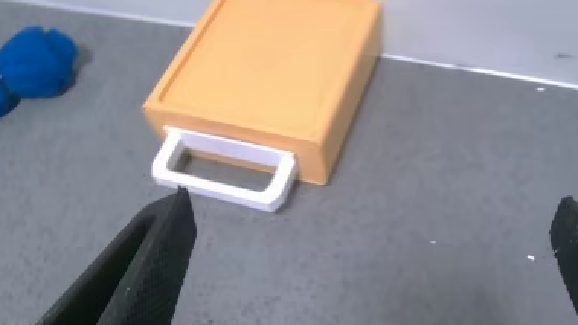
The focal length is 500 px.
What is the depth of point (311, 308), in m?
0.469
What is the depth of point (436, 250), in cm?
48.5
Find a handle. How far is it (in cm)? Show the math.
Location: (183, 139)
Endpoints: (217, 198), (230, 138)
Apparent span = sqrt((230 - 217)**2 + (198 - 138)**2) = 61 px
True span ~ 6.5 cm
Depth = focal length * true span / apparent span = 500 * 6.5 / 61 = 53.3 cm
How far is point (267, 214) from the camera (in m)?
0.523
